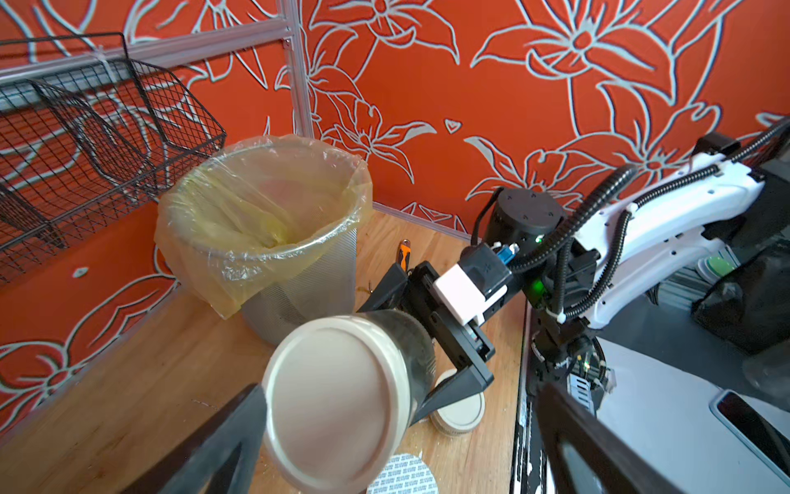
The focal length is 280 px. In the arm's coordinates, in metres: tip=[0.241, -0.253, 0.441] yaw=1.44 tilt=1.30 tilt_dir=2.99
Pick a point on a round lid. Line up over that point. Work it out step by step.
Round lid: at (335, 378)
Where the gripper would land: (396, 421)
Gap right in the image ≈ -0.026 m
Gap up in the image ≈ 0.015 m
Image right, in the arm's axes = (cos(yaw), sin(yaw)) = (cos(1.44), sin(1.44)) = (0.130, 0.991)
Image up, in the arm's axes = (-sin(yaw), cos(yaw)) = (-0.991, 0.130)
Move = gap right × image right + gap up × image up = -0.026 × (0.130, 0.991) + 0.015 × (-0.991, 0.130) = (-0.018, -0.024) m
Target = tip + move = (0.241, -0.253) + (-0.018, -0.024) = (0.223, -0.277) m
Distance to move = √((-0.018)² + (-0.024)²) = 0.030 m
Lined up before moving (within 0.02 m)? 0.030 ≥ 0.02, so no
